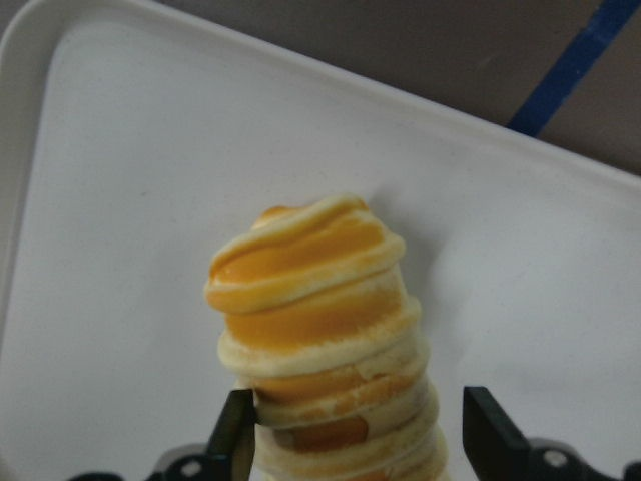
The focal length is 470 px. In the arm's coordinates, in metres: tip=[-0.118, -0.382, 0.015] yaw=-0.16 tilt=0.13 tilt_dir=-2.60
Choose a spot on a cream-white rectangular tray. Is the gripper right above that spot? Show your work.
Cream-white rectangular tray: at (156, 125)
Spot straight below the gripper: (356, 408)
Gap right in the picture ≈ -0.069 m
Gap up in the picture ≈ 0.097 m
Picture right, in the arm's axes = (cos(yaw), sin(yaw)) = (cos(-0.16), sin(-0.16)) = (0.987, -0.159)
Picture up, in the arm's axes = (-sin(yaw), cos(yaw)) = (0.159, 0.987)
Move = gap right × picture right + gap up × picture up = -0.069 × (0.987, -0.159) + 0.097 × (0.159, 0.987) = (-0.053, 0.107) m
Goal = tip + move = (-0.118, -0.382) + (-0.053, 0.107) = (-0.171, -0.275) m
Length of the move = √((-0.053)² + 0.107²) = 0.119 m
Lined up (within 0.02 m)? 0.119 ≥ 0.02, so no
